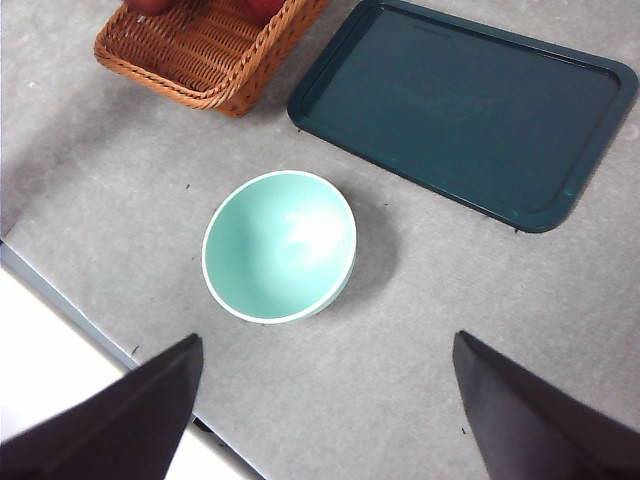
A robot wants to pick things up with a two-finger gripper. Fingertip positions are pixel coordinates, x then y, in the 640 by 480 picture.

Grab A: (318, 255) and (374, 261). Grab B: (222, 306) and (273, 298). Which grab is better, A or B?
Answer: A

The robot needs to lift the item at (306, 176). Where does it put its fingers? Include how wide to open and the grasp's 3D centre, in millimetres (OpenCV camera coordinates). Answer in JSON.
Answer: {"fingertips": [[228, 322], [266, 282]], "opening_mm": 44, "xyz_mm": [-64, 51, 359]}

